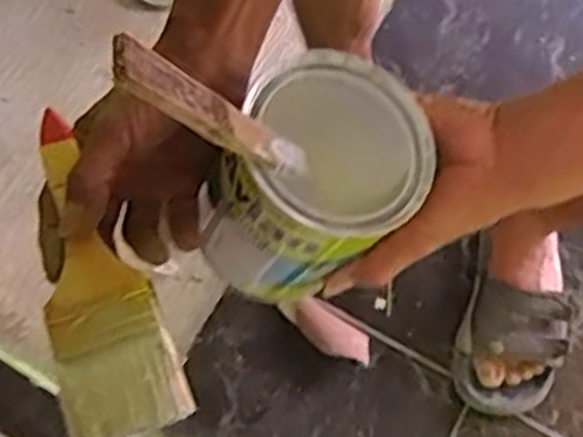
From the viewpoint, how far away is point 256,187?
1.395 ft

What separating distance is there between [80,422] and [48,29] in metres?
0.76

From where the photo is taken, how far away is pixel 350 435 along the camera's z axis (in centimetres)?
94.2

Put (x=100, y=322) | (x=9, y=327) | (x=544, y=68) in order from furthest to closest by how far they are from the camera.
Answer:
(x=544, y=68)
(x=9, y=327)
(x=100, y=322)

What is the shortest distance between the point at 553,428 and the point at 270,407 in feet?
1.03

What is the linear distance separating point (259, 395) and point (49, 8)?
1.821 feet

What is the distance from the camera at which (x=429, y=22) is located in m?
1.13

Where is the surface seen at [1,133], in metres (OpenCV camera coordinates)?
(-0.350, -0.103, 1.000)

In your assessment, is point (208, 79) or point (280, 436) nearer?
point (208, 79)

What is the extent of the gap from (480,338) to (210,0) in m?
0.62

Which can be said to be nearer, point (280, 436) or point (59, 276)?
point (59, 276)

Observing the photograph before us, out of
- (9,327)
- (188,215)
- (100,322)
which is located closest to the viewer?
(100,322)

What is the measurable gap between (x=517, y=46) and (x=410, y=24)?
149 mm

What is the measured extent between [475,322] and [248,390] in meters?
0.26

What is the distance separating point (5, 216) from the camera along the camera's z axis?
964 millimetres

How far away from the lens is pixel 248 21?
0.45 metres

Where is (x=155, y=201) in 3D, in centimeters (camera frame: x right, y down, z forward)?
(-7.9, -1.0, 48.5)

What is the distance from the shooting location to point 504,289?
0.97 meters

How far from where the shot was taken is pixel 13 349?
0.90 metres

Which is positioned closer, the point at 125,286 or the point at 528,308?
the point at 125,286

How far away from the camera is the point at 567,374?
99.8cm

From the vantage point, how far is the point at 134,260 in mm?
457

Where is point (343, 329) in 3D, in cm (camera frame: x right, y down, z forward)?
(5.7, 12.4, 96.5)
